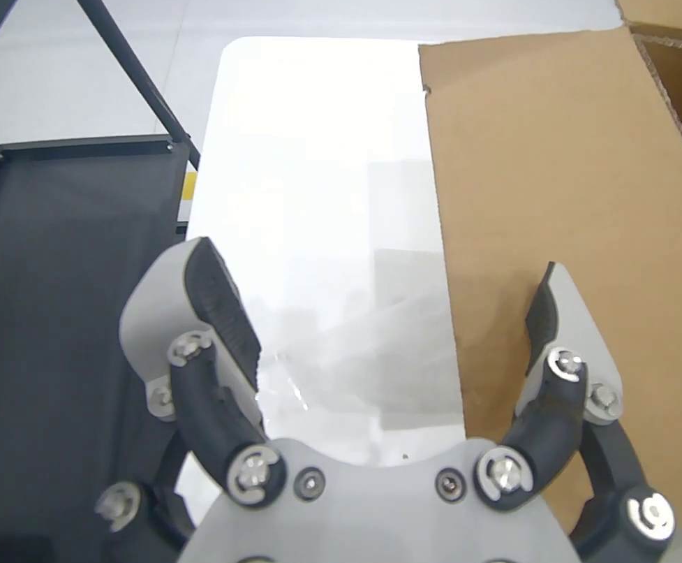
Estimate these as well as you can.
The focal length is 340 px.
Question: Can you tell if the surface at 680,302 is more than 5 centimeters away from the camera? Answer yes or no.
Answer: Yes.

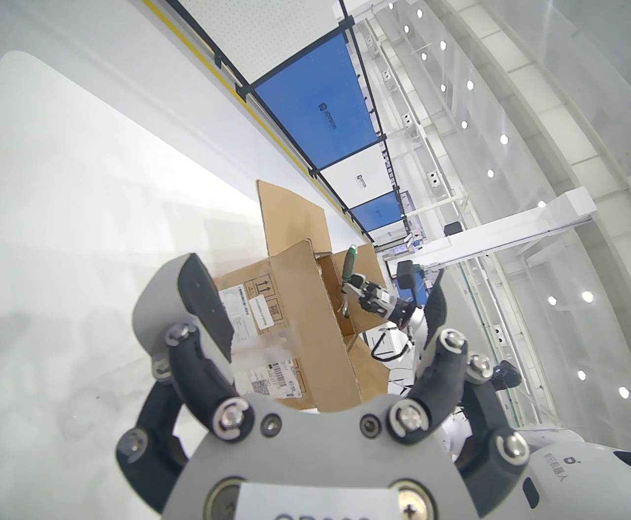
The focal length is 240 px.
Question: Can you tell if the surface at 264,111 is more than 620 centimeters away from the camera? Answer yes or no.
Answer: No.

